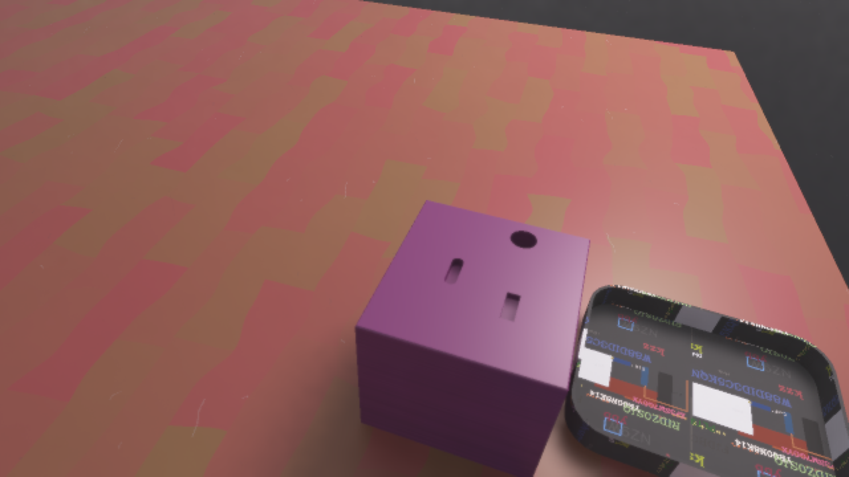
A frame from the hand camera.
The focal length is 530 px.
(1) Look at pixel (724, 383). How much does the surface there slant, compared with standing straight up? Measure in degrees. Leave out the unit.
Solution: 90
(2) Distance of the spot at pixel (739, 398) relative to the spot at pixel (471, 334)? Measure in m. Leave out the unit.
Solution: 0.15
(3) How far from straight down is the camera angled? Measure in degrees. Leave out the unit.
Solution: 49
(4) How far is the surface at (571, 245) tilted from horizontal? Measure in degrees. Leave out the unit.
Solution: 0
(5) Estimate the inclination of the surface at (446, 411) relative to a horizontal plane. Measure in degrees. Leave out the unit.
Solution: 90
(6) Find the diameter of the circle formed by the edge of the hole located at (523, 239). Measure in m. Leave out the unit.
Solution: 0.01
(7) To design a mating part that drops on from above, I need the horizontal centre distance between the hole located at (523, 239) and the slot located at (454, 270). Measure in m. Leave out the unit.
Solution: 0.04
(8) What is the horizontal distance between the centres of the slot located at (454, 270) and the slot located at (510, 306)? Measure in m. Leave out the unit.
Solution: 0.03
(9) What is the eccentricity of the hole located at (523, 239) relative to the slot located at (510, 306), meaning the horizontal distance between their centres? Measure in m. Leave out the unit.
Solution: 0.04
